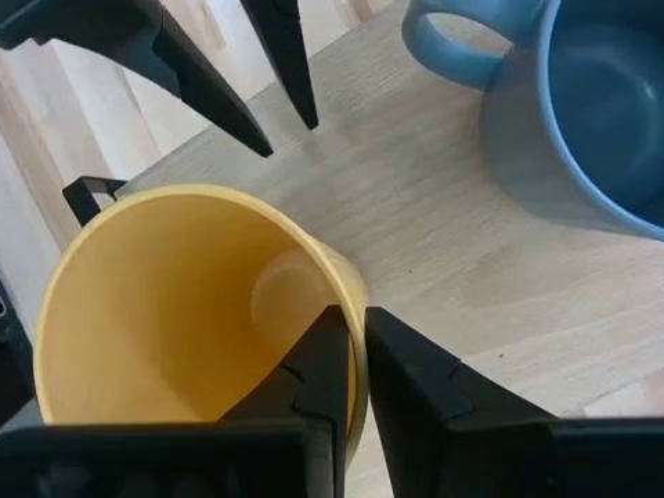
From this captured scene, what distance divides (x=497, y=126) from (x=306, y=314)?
0.329 feet

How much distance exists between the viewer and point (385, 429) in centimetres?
9.2

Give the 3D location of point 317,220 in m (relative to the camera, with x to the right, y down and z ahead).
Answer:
(-0.007, -0.013, 0.208)

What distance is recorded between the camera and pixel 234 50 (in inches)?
13.76

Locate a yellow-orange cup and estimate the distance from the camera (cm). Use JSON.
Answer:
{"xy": [181, 325], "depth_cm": 15.0}

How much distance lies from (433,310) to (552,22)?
0.427 ft

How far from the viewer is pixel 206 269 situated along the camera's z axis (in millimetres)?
150

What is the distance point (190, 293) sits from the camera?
0.15 meters

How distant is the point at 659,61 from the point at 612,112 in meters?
0.02

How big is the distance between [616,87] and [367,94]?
4.04 inches

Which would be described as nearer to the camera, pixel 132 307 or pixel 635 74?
pixel 132 307

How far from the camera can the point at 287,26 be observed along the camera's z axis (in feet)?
0.41

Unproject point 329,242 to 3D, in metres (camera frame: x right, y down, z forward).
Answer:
(-0.001, -0.003, 0.208)

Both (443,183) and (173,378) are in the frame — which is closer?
(173,378)

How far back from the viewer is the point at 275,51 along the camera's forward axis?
5.15 inches

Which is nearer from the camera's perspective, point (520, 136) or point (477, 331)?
point (520, 136)

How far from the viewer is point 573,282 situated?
0.649ft

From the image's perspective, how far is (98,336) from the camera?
120 millimetres
